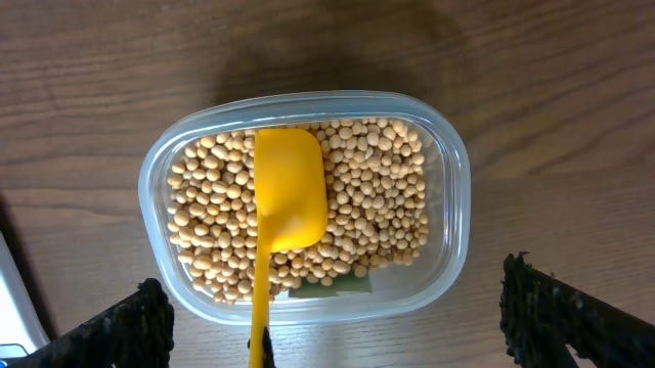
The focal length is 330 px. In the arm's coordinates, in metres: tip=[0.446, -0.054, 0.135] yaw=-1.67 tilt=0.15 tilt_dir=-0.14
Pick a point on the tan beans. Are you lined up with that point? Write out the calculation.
Tan beans: pixel (379, 194)
Spot straight below the gripper: (323, 213)
Gap right in the picture ≈ 0.031 m
Gap up in the picture ≈ 0.001 m
Picture right, in the arm's axes = (cos(yaw), sin(yaw)) = (cos(-1.67), sin(-1.67)) = (-0.099, -0.995)
Picture up, in the arm's axes = (-sin(yaw), cos(yaw)) = (0.995, -0.099)
Move = gap right * picture right + gap up * picture up = 0.031 * (-0.099, -0.995) + 0.001 * (0.995, -0.099) = (-0.002, -0.031) m
Target = tip + move = (0.446, -0.054) + (-0.002, -0.031) = (0.444, -0.085) m
Length of the move = sqrt((-0.002)^2 + (-0.031)^2) = 0.031 m
Lined up (within 0.02 m)? 0.031 >= 0.02, so no
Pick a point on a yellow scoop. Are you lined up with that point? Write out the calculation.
Yellow scoop: pixel (289, 189)
Spot straight below the gripper: (323, 213)
Gap right in the picture ≈ -0.016 m
Gap up in the picture ≈ 0.013 m
Picture right, in the arm's axes = (cos(yaw), sin(yaw)) = (cos(-1.67), sin(-1.67)) = (-0.099, -0.995)
Picture up, in the arm's axes = (-sin(yaw), cos(yaw)) = (0.995, -0.099)
Move = gap right * picture right + gap up * picture up = -0.016 * (-0.099, -0.995) + 0.013 * (0.995, -0.099) = (0.015, 0.015) m
Target = tip + move = (0.446, -0.054) + (0.015, 0.015) = (0.461, -0.039) m
Length of the move = sqrt(0.015^2 + 0.015^2) = 0.021 m
Lined up (within 0.02 m)? 0.021 >= 0.02, so no
